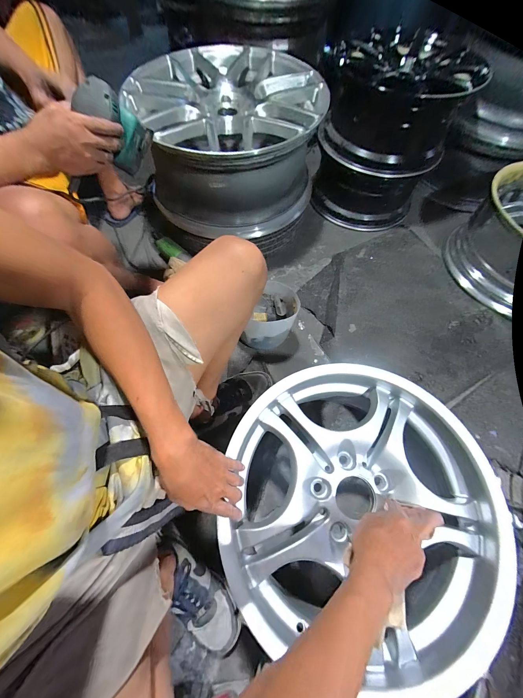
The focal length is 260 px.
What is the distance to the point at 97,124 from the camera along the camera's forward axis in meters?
0.430

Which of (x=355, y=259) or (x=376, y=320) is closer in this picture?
(x=376, y=320)

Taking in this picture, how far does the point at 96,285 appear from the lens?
29.2cm

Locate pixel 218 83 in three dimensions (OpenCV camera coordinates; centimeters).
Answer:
(-13.2, -80.8, 79.1)

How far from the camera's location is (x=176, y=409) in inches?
12.95

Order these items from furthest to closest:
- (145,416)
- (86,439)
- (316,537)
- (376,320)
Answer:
(376,320)
(316,537)
(145,416)
(86,439)

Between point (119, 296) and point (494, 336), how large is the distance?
1.008 metres

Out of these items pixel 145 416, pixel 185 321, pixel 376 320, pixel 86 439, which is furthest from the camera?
pixel 376 320

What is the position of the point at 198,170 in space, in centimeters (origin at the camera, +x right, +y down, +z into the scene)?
(-16.0, -45.4, 66.4)

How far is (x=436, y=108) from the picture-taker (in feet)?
2.347

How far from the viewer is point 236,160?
2.008ft

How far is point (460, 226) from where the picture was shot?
3.330 feet

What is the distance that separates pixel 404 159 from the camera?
848 mm

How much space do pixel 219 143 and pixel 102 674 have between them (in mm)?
1021

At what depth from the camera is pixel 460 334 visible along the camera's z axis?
806 mm

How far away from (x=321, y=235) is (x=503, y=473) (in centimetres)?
93.4

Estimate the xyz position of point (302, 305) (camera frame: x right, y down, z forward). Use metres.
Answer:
(0.136, -0.144, 0.854)

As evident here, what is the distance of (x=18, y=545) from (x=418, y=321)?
0.959 metres

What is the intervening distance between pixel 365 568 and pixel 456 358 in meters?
0.688

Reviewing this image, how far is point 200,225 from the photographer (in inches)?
31.18

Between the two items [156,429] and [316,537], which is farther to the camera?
[316,537]

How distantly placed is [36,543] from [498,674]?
0.828 m
